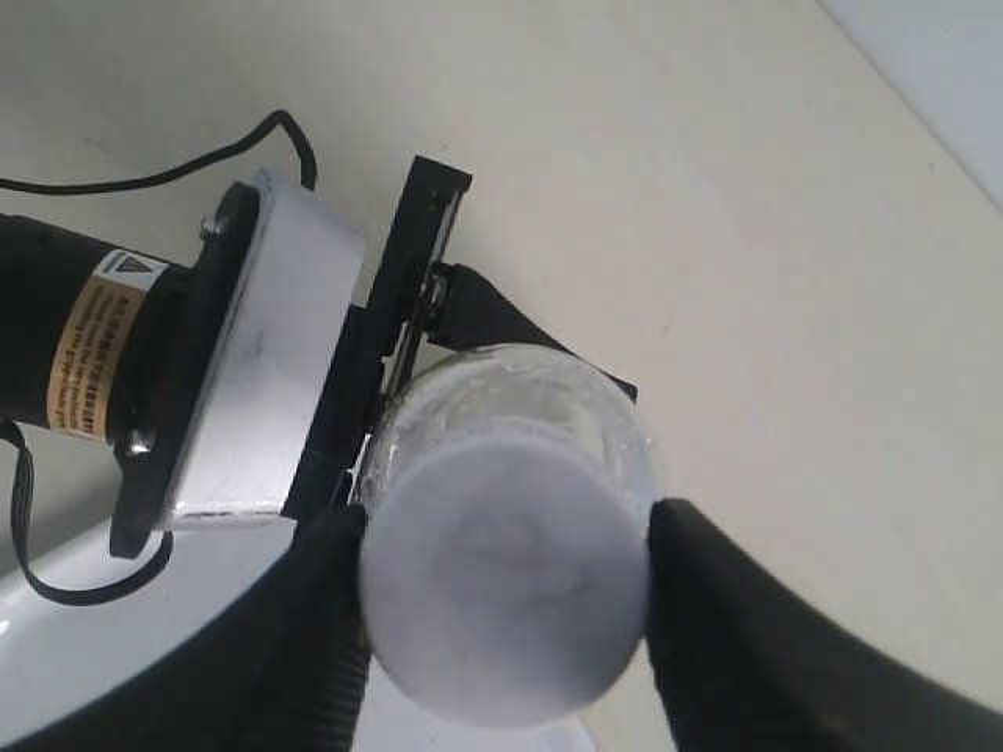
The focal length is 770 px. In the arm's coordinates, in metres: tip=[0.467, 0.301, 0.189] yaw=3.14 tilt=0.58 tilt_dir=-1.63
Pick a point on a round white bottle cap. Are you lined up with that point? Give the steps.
Round white bottle cap: pixel (502, 602)
Spot straight below the gripper: (509, 559)
Offset right in the picture: about -0.002 m
Offset up in the picture: about -0.004 m
Picture right, in the arm's axes = (cos(yaw), sin(yaw)) = (cos(3.14), sin(3.14)) = (-1.000, 0.002)
Picture up, in the arm's axes = (-sin(yaw), cos(yaw)) = (-0.002, -1.000)
Move = offset right * picture right + offset up * picture up = -0.002 * (-1.000, 0.002) + (-0.004) * (-0.002, -1.000) = (0.002, 0.004) m
New position = tip + move = (0.467, 0.301) + (0.002, 0.004) = (0.469, 0.305) m
Length of the move = sqrt(0.002^2 + 0.004^2) = 0.004 m
Lined up (within 0.02 m)? 0.004 < 0.02, so yes
